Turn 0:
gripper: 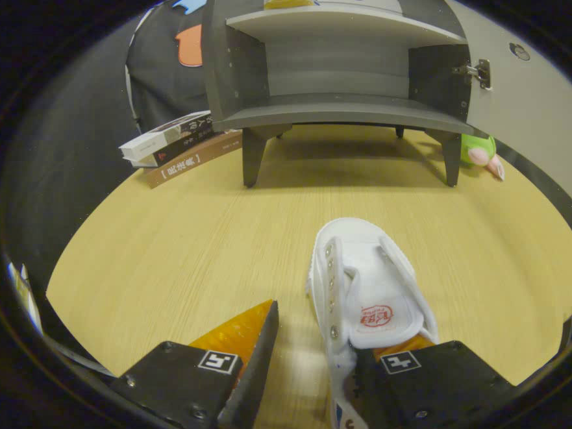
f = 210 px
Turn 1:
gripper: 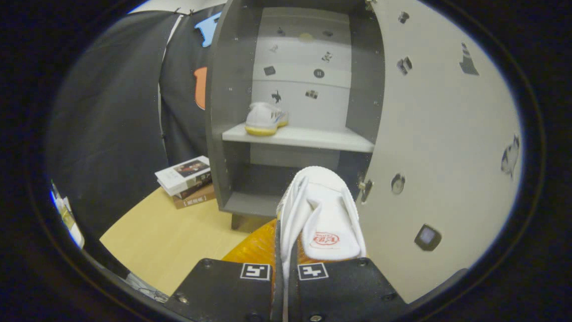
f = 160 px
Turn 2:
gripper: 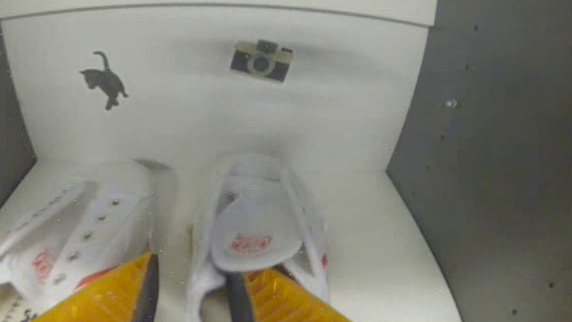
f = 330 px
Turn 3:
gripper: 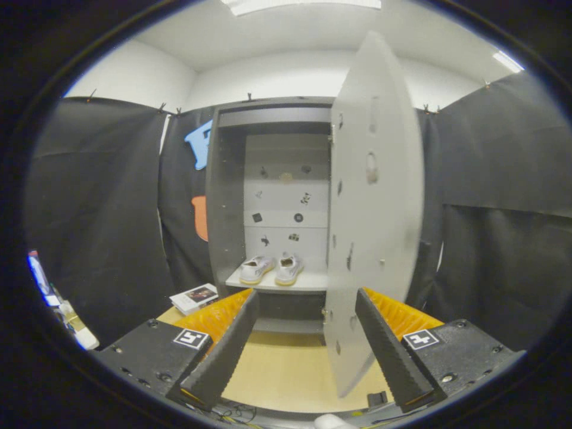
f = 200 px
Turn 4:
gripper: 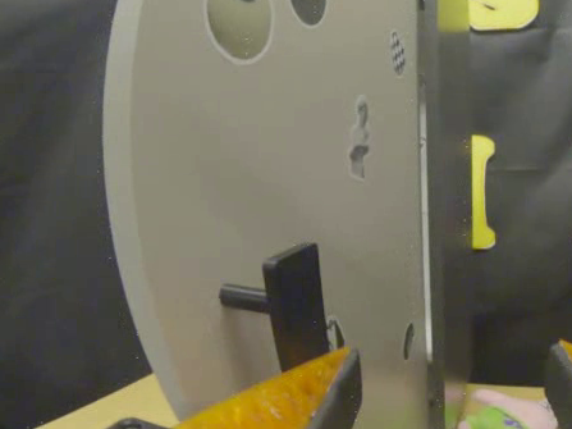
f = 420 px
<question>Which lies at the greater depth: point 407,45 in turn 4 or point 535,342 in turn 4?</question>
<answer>In terms of distance to the camera, between point 407,45 in turn 4 and point 535,342 in turn 4 the larger belongs to point 535,342 in turn 4.</answer>
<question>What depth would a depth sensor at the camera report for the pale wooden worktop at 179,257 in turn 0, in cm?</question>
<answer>Along the camera's viewing axis, the pale wooden worktop at 179,257 in turn 0 is 23 centimetres out.</answer>
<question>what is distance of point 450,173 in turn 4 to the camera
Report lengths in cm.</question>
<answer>From the lens, point 450,173 in turn 4 is about 49 centimetres away.</answer>
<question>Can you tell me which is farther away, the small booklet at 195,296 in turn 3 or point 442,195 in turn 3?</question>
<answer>Measured from the camera, the farther of the small booklet at 195,296 in turn 3 and point 442,195 in turn 3 is point 442,195 in turn 3.</answer>
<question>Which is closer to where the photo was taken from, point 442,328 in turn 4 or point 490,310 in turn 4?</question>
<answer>Between point 442,328 in turn 4 and point 490,310 in turn 4, the one closer to the camera is point 442,328 in turn 4.</answer>
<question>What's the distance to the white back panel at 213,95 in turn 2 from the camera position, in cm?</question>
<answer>The photo places the white back panel at 213,95 in turn 2 at a depth of 23 centimetres.</answer>
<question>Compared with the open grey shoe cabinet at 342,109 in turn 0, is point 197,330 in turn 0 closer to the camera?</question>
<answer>Yes.</answer>
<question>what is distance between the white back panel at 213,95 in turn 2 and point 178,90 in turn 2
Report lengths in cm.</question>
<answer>Measured point to point, the white back panel at 213,95 in turn 2 and point 178,90 in turn 2 are 3 centimetres apart.</answer>
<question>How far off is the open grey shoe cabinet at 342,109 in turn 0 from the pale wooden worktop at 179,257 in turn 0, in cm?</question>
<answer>Going straight from the pale wooden worktop at 179,257 in turn 0 to the open grey shoe cabinet at 342,109 in turn 0 covers 28 centimetres.</answer>
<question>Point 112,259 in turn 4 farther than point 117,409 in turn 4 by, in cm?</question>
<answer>Along the optical axis, point 112,259 in turn 4 is offset behind point 117,409 in turn 4 by 44 centimetres.</answer>
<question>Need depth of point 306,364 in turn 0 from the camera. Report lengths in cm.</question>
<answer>The photo places point 306,364 in turn 0 at a depth of 12 centimetres.</answer>
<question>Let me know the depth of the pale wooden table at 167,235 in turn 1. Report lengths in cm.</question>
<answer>In camera coordinates, the pale wooden table at 167,235 in turn 1 has a depth of 36 centimetres.</answer>
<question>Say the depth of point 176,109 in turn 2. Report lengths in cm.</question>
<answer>From where the picture was taken, point 176,109 in turn 2 is about 23 centimetres away.</answer>
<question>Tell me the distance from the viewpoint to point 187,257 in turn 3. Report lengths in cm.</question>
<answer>Seen from the camera, point 187,257 in turn 3 lies at a depth of 108 centimetres.</answer>
